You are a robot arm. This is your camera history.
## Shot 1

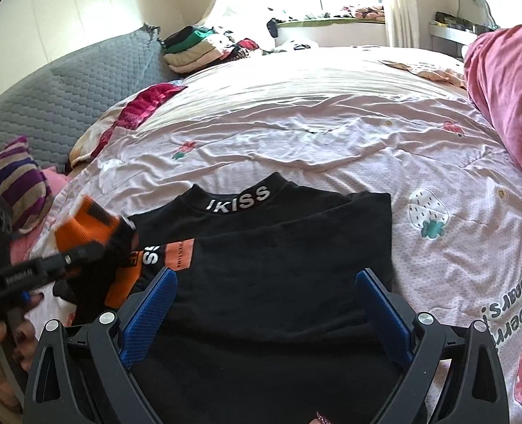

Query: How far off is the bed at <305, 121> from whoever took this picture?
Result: approx. 43.8 cm
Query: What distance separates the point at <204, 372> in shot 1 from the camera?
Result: approx. 16.1 cm
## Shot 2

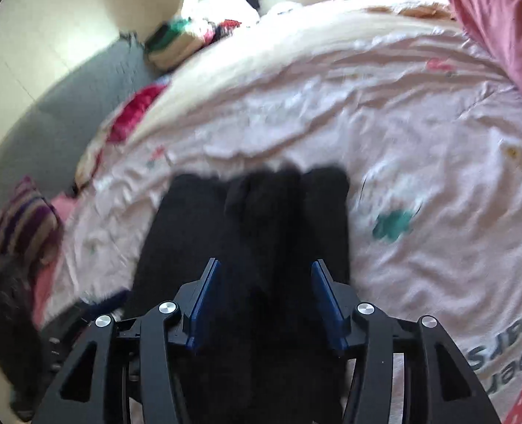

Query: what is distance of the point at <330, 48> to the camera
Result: approx. 34.7 cm
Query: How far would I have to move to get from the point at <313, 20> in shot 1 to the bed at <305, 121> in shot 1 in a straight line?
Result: approx. 245.7 cm
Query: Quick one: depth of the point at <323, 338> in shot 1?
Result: approx. 16.0 cm
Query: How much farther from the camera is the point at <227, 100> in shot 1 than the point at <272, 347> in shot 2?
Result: 56.5 cm
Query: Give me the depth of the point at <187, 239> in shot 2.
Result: approx. 18.6 cm
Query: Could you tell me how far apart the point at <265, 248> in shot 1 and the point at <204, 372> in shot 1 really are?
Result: approx. 14.7 cm
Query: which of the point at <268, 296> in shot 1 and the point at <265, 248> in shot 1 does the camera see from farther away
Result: the point at <265, 248> in shot 1
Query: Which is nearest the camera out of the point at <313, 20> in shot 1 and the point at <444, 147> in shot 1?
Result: the point at <444, 147> in shot 1
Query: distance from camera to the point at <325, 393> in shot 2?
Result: approx. 9.7 cm
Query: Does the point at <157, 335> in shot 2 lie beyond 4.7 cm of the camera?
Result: yep
